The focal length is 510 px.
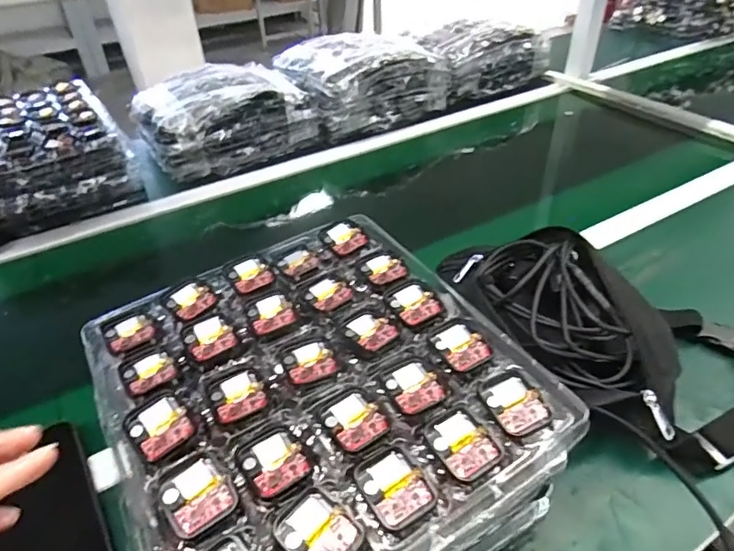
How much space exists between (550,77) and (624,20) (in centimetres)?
55.1

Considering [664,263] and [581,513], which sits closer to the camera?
[581,513]

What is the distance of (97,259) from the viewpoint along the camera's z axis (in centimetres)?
80.3

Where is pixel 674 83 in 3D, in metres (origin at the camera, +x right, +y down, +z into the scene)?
(0.872, -0.543, 1.451)

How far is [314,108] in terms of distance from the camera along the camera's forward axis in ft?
3.011

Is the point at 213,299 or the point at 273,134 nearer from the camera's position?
the point at 213,299

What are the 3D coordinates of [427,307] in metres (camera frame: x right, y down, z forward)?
(0.047, 0.025, 0.399)

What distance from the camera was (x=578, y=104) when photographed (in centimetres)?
117.7

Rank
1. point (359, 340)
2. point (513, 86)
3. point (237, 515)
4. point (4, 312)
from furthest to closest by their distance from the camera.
1. point (513, 86)
2. point (4, 312)
3. point (359, 340)
4. point (237, 515)

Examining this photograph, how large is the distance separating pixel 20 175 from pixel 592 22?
43.21 inches

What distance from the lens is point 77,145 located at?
723 millimetres

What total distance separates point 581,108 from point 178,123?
0.888 metres

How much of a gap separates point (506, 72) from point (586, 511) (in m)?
0.931

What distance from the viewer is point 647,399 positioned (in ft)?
1.432

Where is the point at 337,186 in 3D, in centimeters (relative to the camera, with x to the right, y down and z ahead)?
(-5.9, -17.6, 101.3)

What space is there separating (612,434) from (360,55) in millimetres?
799

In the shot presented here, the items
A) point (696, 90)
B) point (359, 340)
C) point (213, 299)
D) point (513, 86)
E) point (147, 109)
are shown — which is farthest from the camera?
point (696, 90)

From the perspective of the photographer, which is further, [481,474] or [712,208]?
[712,208]

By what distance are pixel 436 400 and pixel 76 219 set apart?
2.315 feet

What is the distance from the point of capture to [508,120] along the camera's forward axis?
1.191 metres

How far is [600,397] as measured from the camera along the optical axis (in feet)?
1.441

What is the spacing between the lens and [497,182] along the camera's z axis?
1.359 m

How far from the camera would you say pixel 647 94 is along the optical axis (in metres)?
1.518
